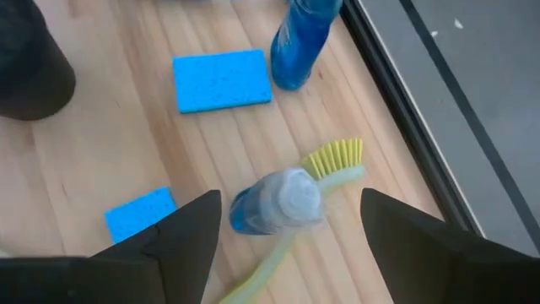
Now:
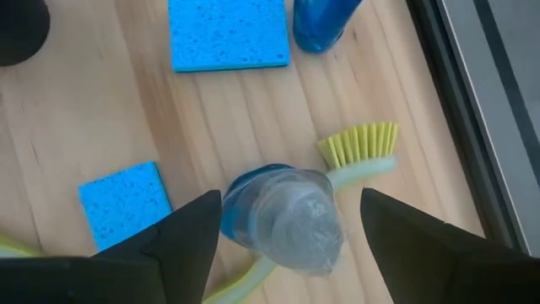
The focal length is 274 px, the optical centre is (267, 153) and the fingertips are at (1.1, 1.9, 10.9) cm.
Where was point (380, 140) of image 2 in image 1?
[350, 153]
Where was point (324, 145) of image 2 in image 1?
[307, 161]
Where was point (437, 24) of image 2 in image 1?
[383, 66]
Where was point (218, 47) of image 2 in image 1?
[215, 91]
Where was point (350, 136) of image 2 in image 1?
[326, 151]
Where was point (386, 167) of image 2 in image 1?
[358, 174]
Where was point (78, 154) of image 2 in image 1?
[102, 186]
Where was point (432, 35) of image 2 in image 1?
[380, 73]
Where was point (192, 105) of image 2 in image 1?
[196, 139]
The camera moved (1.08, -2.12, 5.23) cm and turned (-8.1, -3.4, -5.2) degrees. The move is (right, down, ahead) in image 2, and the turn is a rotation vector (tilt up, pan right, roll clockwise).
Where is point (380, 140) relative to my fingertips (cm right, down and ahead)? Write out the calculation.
In image 1: (350, 153)
Lens distortion: small
With the camera's turn undone = (350, 153) rotated by (8.1, 3.4, 5.2) degrees = (370, 122)
Parallax in y = 122 − 140 = -18 px
Pixels from centre = 122 − 153 = -31 px
Depth = (focal length × move down − pixels from centre × move ahead) ÷ parallax = (274 × (-2.12) − (-31) × 5.23) ÷ (-18) = (-580.88 − (-162.13)) ÷ (-18) = -418.75 ÷ (-18) = 23.3 cm
Right of the camera = (x − centre x) × depth ÷ focal length = (380 − 267) × 23.3 ÷ 274 = 9.6 cm
Down from the camera = (y − centre y) × depth ÷ focal length = (140 − 153) × 23.3 ÷ 274 = -1.1 cm
Offset = (right, down, depth) − fingertips = (9.6, -1.1, 23.3) − (1.1, 1.9, 10.9) = (8.5, -3.0, 12.4) cm
Between the fingers? no
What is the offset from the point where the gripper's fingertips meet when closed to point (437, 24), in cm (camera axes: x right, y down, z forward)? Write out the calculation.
In image 1: (383, 66)
Lens distortion: small, but the point shifts too little to triangulate reliably
Depth ≈ 26.2 cm
Right of the camera ≈ 16.5 cm
Down from the camera ≈ -12.5 cm
Offset = (right, down, depth) − fingertips = (16.5, -12.5, 26.2) − (1.1, 1.9, 10.9) = (15.4, -14.4, 15.3) cm
Between the fingers? no
